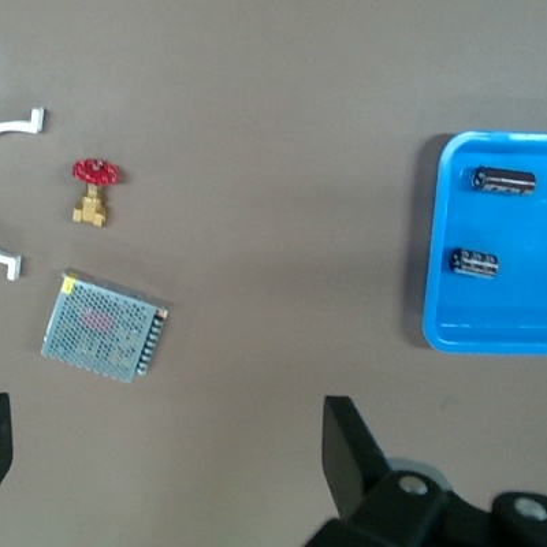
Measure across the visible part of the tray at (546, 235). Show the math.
Physical span ≈ 26.2 cm
Opposite edges: (527, 353), (530, 135)
Span in pixels = √((530 − 527)² + (353 − 135)²) = 218 px
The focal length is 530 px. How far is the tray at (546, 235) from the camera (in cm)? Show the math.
Depth = focal length × physical span ÷ span in pixels = 530 × 26.2 ÷ 218 = 63.7 cm
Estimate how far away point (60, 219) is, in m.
0.626
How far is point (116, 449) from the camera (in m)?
0.671
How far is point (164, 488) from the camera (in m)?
0.681
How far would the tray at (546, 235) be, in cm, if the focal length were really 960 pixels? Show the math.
Depth = focal length × physical span ÷ span in pixels = 960 × 26.2 ÷ 218 = 115.4 cm
